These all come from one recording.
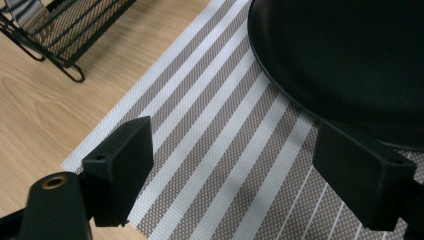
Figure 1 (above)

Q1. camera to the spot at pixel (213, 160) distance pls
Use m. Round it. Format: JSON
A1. {"answer_m": 0.16}

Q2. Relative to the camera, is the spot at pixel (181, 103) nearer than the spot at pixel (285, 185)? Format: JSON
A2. {"answer": false}

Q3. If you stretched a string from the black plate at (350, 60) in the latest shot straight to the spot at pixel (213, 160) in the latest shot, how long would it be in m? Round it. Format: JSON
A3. {"answer_m": 0.14}

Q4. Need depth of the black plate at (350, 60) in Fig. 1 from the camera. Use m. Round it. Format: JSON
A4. {"answer_m": 0.18}

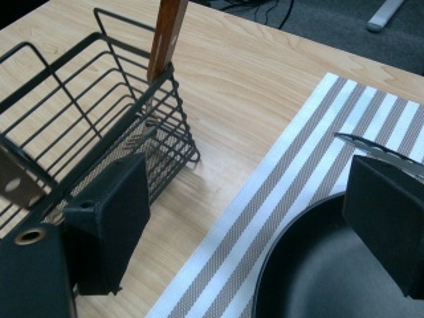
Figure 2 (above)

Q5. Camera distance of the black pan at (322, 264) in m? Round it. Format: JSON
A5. {"answer_m": 0.22}

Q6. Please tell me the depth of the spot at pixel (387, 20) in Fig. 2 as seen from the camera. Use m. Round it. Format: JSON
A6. {"answer_m": 1.24}

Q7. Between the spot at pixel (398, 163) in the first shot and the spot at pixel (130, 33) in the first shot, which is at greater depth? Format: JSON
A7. {"answer": "spot at pixel (130, 33) in the first shot"}

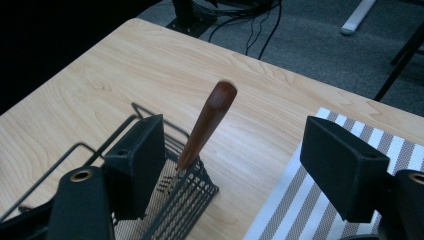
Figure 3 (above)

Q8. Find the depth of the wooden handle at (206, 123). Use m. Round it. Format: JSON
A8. {"answer_m": 0.10}

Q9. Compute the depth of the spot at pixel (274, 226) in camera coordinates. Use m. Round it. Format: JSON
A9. {"answer_m": 0.24}

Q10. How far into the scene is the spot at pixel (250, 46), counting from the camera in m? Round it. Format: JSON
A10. {"answer_m": 1.31}

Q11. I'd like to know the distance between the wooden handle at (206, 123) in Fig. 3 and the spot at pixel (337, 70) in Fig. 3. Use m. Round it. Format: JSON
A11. {"answer_m": 1.22}

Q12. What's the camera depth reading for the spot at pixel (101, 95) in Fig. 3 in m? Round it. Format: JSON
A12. {"answer_m": 0.41}

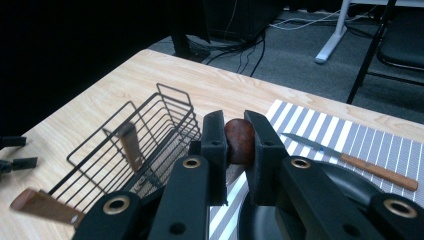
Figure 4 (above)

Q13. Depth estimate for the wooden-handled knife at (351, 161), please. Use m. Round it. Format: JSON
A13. {"answer_m": 0.34}

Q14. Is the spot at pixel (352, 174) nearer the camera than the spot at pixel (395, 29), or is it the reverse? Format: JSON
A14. {"answer": "spot at pixel (352, 174)"}

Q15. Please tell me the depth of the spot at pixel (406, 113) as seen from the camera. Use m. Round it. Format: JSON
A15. {"answer_m": 1.08}

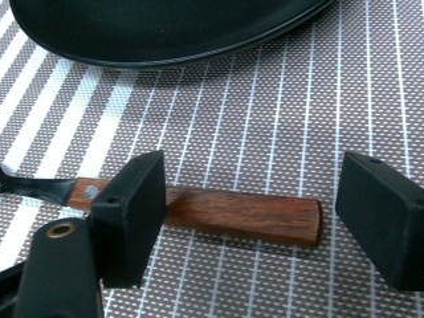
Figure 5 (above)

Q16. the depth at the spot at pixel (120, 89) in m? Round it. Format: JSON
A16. {"answer_m": 0.15}

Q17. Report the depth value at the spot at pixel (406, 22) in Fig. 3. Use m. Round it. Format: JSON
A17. {"answer_m": 1.20}

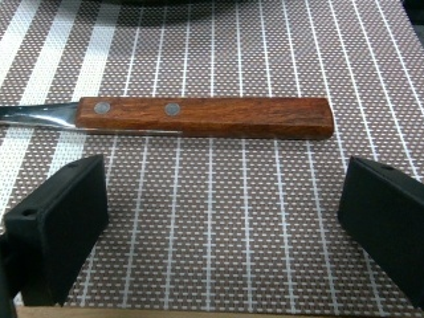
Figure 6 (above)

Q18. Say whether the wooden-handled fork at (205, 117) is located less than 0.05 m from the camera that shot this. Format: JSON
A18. {"answer": false}

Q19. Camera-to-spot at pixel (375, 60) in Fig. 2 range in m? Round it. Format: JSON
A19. {"answer_m": 1.17}

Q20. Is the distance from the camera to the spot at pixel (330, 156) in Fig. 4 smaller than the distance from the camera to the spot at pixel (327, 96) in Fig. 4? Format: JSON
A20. {"answer": true}

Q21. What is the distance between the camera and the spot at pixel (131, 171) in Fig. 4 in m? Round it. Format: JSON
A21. {"answer_m": 0.41}

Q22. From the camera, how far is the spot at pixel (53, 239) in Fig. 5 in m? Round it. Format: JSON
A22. {"answer_m": 0.06}

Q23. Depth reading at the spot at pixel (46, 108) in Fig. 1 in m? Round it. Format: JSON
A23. {"answer_m": 0.20}

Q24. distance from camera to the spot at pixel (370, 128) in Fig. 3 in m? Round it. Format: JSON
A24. {"answer_m": 0.29}

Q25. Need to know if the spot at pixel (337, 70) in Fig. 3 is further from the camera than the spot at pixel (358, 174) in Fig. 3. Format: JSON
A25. {"answer": true}

